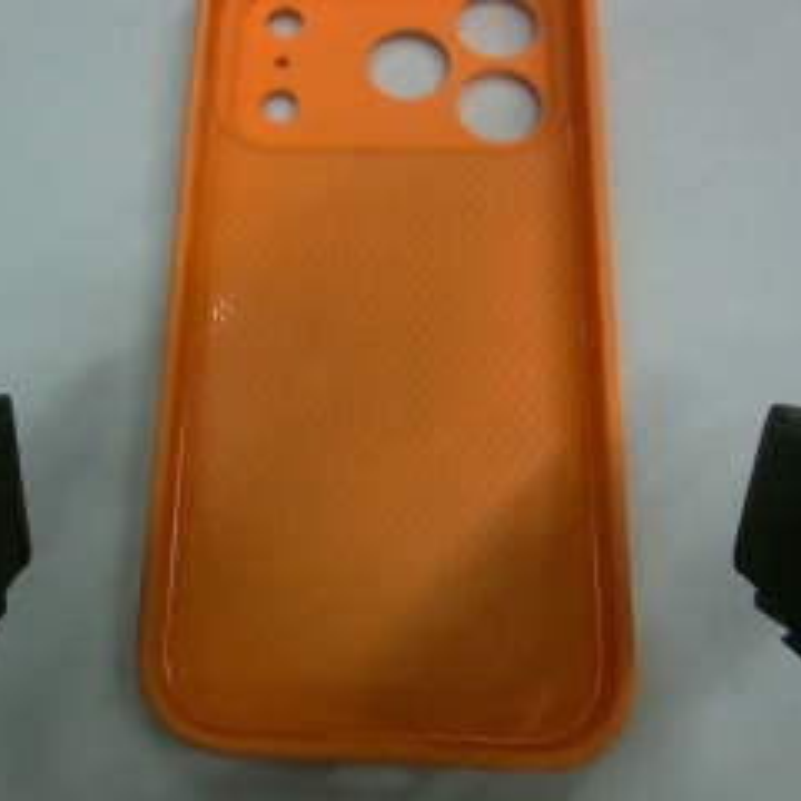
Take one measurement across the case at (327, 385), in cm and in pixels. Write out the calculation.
Real size ≈ 7.8 cm
Opposite edges: (161, 385), (615, 385)
Size in pixels = 615 - 161 = 454 px
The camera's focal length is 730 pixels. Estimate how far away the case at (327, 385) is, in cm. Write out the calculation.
Depth = focal length · real size / size in pixels = 730 · 7.8 / 454 = 12.5 cm
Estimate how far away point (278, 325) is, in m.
0.131
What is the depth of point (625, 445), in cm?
12.4
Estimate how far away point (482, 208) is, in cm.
13.6
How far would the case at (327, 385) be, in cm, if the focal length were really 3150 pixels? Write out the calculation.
Depth = focal length · real size / size in pixels = 3150 · 7.8 / 454 = 54.1 cm
